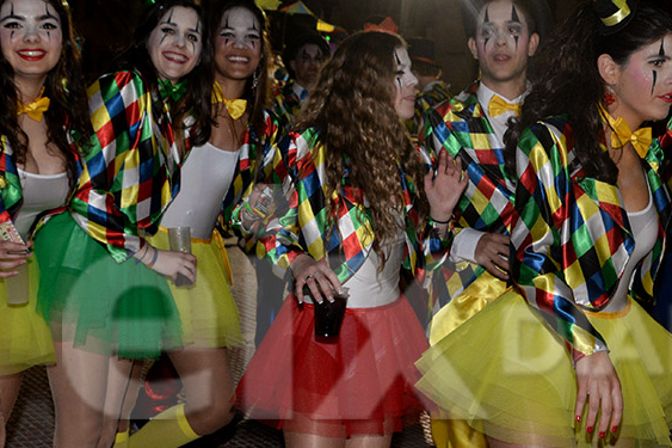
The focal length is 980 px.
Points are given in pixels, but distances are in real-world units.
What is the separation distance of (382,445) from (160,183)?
4.27 feet

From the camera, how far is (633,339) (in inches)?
112

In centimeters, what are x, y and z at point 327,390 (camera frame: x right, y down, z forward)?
(-3, 54, 316)

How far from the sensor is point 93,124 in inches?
140

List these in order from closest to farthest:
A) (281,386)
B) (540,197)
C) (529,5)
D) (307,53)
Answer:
1. (540,197)
2. (281,386)
3. (529,5)
4. (307,53)

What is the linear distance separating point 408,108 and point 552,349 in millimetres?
1155

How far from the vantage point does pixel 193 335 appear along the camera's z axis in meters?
3.85

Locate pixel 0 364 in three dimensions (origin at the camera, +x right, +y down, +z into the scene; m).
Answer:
(-1.08, 0.45, 3.20)

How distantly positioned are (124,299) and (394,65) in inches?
50.4

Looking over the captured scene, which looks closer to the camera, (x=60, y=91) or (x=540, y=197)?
(x=540, y=197)

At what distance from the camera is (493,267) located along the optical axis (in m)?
3.49

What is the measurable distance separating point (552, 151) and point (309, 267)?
0.90m

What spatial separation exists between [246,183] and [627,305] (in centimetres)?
192

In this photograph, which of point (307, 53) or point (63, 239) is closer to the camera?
point (63, 239)

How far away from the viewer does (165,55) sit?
153 inches

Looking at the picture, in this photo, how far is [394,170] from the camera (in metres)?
3.40

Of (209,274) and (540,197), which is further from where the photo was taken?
(209,274)

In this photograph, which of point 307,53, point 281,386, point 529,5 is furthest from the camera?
point 307,53

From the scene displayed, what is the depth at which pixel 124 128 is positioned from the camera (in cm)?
360

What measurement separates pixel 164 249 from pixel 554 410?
1.81 meters

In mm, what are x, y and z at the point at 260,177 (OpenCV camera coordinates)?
(-325, -201, 4259)

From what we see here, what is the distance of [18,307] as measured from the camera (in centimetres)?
332

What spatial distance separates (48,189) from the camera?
3.40m
